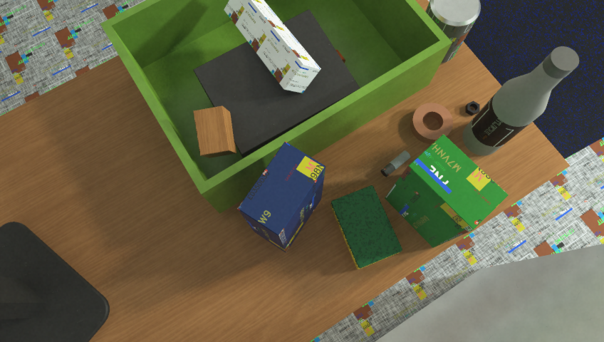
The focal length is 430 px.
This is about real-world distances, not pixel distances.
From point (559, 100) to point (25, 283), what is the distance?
1.18m

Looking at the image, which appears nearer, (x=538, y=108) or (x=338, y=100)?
(x=538, y=108)

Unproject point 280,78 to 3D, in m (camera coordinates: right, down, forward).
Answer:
(-0.029, -0.125, 0.574)

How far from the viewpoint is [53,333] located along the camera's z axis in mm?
591

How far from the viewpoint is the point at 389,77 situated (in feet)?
1.90

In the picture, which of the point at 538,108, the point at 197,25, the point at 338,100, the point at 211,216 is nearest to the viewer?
the point at 538,108

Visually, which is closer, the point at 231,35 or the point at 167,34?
the point at 167,34

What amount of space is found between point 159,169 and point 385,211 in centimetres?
35.8

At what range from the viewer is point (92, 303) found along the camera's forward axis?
60.2 centimetres

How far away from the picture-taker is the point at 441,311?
3.296 feet

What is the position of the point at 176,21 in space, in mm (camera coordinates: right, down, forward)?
(-199, -237, 674)

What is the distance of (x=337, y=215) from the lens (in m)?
0.62

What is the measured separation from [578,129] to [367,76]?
676 millimetres

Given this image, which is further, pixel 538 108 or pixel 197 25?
pixel 197 25

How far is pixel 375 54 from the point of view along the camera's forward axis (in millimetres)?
725

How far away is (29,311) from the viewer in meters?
0.58

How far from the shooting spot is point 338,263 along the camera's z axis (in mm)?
625

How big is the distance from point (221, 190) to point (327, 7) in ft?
1.30

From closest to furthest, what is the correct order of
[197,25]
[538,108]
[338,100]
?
1. [538,108]
2. [338,100]
3. [197,25]

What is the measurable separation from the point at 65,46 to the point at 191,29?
3.222 ft

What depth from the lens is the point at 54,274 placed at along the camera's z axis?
0.61 m

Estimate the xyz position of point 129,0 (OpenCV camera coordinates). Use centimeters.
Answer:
(-60.8, -60.1, 150.3)

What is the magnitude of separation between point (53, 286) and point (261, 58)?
438 millimetres
